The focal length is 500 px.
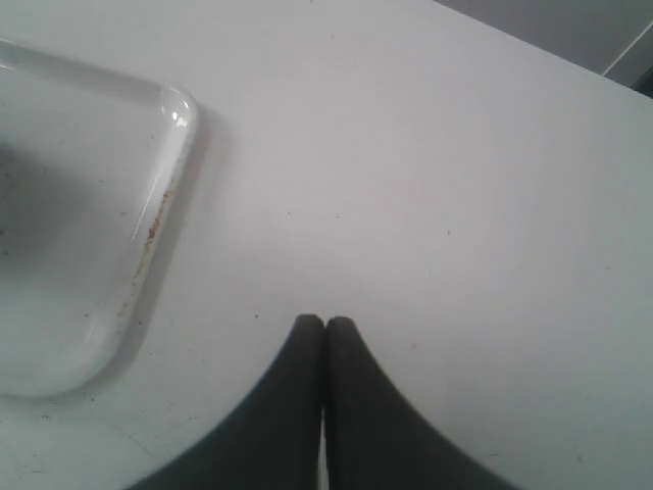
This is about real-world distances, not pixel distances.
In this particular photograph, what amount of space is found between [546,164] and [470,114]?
67 millimetres

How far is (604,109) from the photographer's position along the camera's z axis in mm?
428

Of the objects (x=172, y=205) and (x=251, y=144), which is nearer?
(x=172, y=205)

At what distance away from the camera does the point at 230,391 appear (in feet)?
0.801

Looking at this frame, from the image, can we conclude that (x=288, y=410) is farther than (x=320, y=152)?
No

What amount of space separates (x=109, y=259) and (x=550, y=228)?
0.279m

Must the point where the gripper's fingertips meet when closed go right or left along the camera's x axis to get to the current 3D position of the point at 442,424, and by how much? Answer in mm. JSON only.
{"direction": "right", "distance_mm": 61}

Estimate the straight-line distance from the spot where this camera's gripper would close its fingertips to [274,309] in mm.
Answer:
153

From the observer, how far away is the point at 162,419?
0.232 meters

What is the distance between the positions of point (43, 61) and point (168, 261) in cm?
15.5

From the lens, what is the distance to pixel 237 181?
1.005 feet

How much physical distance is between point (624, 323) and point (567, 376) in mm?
63

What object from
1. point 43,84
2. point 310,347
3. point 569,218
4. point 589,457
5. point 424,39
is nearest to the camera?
point 310,347

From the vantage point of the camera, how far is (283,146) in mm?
328

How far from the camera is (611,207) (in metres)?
0.370

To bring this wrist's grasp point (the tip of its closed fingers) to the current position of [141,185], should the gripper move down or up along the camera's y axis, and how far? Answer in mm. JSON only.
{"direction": "up", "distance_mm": 54}

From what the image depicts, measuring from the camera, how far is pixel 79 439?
0.220 meters

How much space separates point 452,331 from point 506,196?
115 mm

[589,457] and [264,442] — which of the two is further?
[589,457]

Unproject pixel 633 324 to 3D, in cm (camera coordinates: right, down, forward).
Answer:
(19.5, 6.4, 32.2)

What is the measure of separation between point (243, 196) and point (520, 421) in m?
0.199

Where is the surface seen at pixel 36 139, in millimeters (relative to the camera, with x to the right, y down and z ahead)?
(-163, -48, 287)

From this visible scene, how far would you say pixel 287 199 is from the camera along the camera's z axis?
0.308 meters

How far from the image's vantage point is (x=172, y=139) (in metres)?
0.307

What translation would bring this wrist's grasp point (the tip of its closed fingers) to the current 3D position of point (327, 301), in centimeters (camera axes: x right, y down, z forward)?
(0.1, 1.1, 15.9)

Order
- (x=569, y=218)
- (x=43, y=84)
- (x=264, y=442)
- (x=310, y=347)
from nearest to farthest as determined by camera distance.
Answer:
1. (x=264, y=442)
2. (x=310, y=347)
3. (x=43, y=84)
4. (x=569, y=218)

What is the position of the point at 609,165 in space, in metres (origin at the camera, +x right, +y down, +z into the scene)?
(0.220, -0.045, 0.393)
